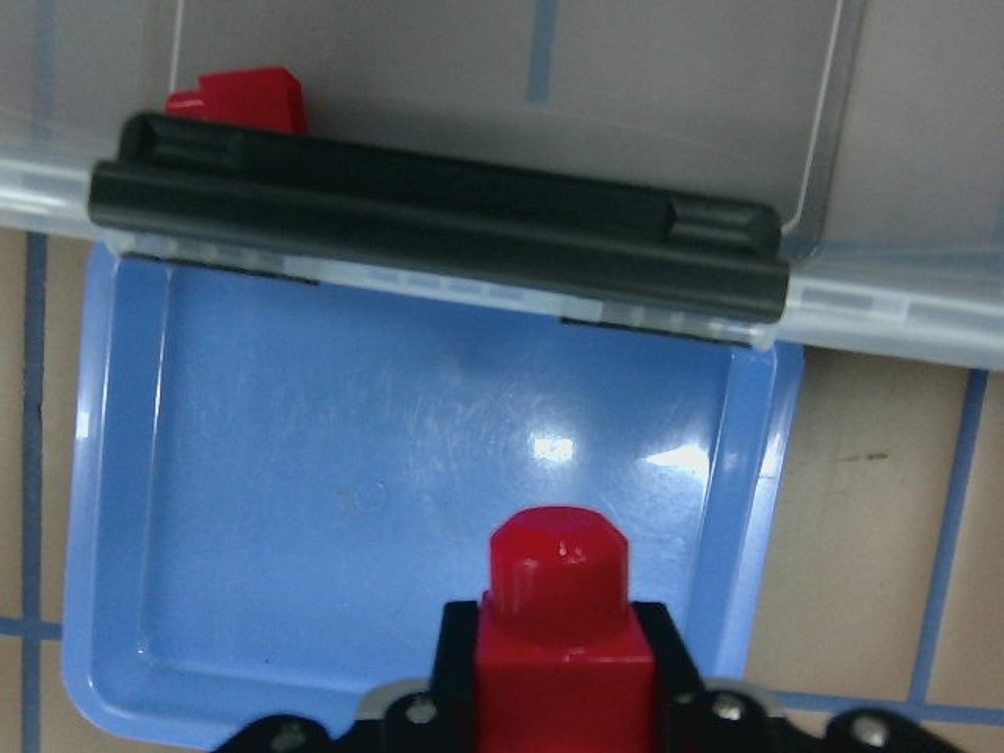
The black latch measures 30 millimetres across.
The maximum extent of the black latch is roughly 178 millimetres.
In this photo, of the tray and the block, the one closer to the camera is the block.
